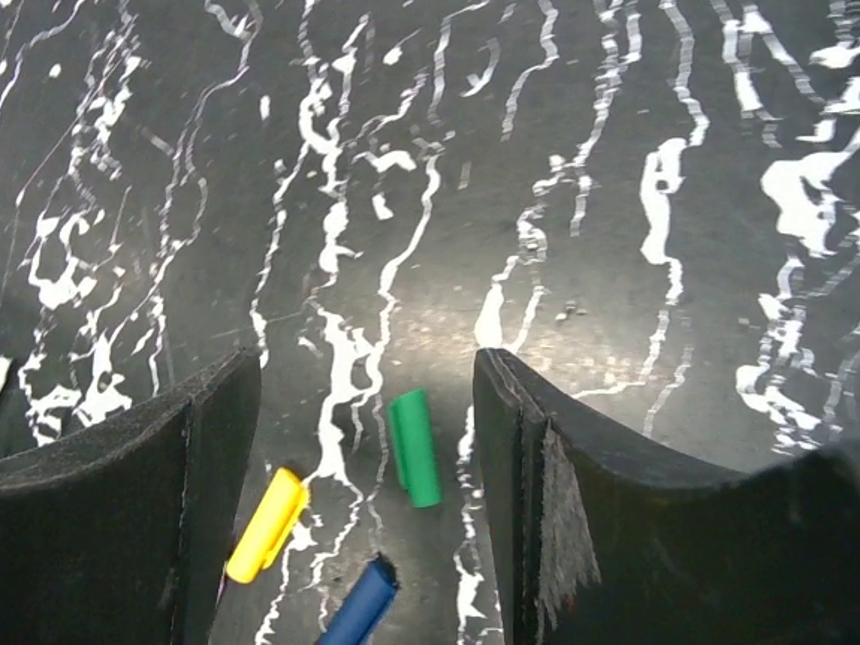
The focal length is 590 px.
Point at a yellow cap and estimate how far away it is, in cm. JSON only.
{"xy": [265, 524], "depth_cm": 21.5}
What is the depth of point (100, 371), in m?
0.240
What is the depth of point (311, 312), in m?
0.237
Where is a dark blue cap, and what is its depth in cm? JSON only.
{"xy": [362, 600], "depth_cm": 20.7}
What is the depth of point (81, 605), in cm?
6.2
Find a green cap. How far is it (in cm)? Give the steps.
Location: (415, 445)
Endpoints: (405, 395), (422, 507)
Apparent span = √((422 − 405)² + (507 − 395)²) = 113 px
True span ≈ 4.0 cm
Depth = focal length × true span / apparent span = 590 × 4.0 / 113 = 20.9 cm
